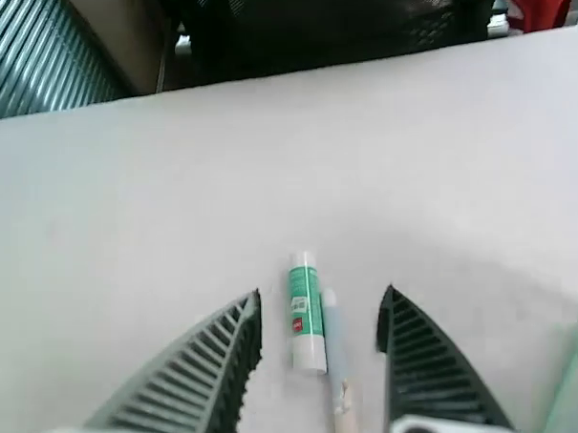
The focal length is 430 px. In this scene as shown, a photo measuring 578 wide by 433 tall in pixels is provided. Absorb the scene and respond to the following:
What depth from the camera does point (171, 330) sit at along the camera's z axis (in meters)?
0.298

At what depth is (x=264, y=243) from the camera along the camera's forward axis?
0.329m

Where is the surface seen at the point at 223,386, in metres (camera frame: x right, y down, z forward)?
(-0.014, 0.037, 0.093)

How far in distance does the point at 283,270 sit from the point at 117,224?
15.0 cm

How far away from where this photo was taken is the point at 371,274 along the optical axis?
0.989 feet

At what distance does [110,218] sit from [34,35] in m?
0.784

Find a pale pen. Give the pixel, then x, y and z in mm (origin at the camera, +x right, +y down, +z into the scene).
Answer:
[339, 378], at (30, 97, 258)

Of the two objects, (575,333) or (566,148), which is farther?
(566,148)

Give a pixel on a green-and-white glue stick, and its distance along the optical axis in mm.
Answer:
(306,312), 271 mm

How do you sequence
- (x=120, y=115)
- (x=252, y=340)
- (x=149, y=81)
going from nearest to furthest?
(x=252, y=340)
(x=120, y=115)
(x=149, y=81)

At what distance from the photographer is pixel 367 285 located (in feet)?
0.973

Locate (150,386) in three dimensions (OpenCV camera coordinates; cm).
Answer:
(-2.8, 3.5, 8.8)

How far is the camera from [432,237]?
1.022 feet

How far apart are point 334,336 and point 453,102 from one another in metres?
0.243

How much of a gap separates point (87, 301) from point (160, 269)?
0.058 metres

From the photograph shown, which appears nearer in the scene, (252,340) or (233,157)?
(252,340)

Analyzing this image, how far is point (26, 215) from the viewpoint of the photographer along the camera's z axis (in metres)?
0.381

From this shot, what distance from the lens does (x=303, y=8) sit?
575 millimetres

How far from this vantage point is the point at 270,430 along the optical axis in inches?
9.95
